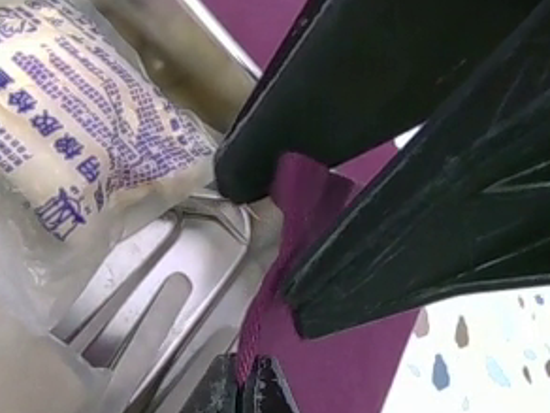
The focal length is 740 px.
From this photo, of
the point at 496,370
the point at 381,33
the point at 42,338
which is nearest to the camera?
the point at 381,33

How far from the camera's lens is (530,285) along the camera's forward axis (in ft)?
0.413

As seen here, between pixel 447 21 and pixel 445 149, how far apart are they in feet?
0.138

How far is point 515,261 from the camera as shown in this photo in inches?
4.94

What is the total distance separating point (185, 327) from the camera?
26.0 centimetres

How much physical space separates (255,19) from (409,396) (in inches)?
7.51

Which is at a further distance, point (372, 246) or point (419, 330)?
point (419, 330)

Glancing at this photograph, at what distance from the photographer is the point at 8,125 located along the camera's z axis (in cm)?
20.7

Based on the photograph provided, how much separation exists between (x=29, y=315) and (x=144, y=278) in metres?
0.068

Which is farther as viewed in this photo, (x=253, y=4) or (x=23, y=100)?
(x=253, y=4)

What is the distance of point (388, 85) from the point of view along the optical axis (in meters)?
0.140

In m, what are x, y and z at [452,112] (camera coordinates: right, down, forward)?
(0.025, -0.013, 0.103)

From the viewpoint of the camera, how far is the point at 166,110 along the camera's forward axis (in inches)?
10.01

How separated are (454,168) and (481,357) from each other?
0.291 metres

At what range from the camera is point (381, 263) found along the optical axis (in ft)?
0.371

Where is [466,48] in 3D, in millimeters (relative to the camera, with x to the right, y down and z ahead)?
(37, -30, 141)

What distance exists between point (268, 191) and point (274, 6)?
0.801ft

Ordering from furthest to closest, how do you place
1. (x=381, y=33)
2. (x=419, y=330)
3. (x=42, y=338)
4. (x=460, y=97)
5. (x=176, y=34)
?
(x=419, y=330), (x=176, y=34), (x=42, y=338), (x=381, y=33), (x=460, y=97)

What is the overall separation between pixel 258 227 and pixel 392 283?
0.182 m

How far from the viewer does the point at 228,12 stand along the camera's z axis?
1.138 feet

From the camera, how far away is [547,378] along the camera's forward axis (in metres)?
0.400

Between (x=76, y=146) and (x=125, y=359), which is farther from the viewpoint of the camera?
(x=125, y=359)

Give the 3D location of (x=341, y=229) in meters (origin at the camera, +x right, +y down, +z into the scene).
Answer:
(0.010, 0.004, 0.113)
